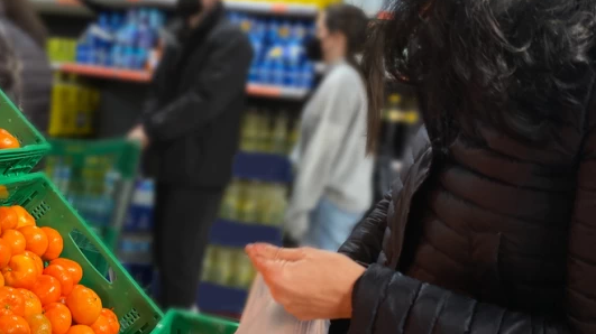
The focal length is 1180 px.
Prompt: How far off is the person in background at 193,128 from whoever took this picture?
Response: 4.72 meters.

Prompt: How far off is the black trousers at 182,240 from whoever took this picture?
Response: 4.83 meters.

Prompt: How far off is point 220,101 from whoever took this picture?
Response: 4.70 meters.

